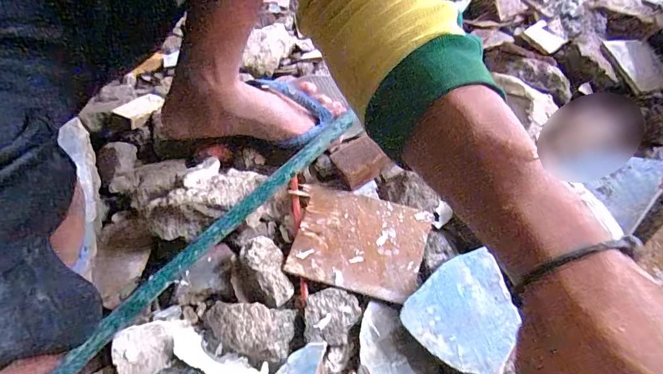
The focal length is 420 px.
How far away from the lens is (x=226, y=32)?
46.4 centimetres

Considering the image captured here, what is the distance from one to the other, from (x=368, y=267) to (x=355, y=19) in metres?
0.293

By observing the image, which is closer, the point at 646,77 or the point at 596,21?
the point at 646,77

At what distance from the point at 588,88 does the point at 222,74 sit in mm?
507

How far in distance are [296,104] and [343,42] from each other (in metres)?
0.310

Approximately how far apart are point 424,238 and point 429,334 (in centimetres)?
11.6

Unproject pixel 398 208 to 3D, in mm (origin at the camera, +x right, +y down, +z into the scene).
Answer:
(81, 26, 507)

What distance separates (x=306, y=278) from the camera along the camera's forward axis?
1.569ft

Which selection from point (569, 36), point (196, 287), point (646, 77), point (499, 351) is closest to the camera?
point (499, 351)

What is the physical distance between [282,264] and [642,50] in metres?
0.626

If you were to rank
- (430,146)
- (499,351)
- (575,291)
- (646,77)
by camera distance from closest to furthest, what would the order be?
(575,291) < (430,146) < (499,351) < (646,77)

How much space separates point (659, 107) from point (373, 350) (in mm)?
482

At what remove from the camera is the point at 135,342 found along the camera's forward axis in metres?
0.441

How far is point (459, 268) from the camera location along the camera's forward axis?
1.453ft

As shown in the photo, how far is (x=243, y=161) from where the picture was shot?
1.874 feet

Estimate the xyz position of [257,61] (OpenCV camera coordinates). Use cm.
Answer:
(-11.7, -19.7, 66.4)

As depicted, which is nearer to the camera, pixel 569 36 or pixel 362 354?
pixel 362 354

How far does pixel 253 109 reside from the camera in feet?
1.719

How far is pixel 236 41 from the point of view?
1.558ft

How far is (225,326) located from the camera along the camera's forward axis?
44.4 centimetres

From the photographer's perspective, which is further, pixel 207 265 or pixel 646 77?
pixel 646 77

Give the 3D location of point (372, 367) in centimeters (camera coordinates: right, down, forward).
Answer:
(4.1, 18.1, 41.9)

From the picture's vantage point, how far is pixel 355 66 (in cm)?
24.7
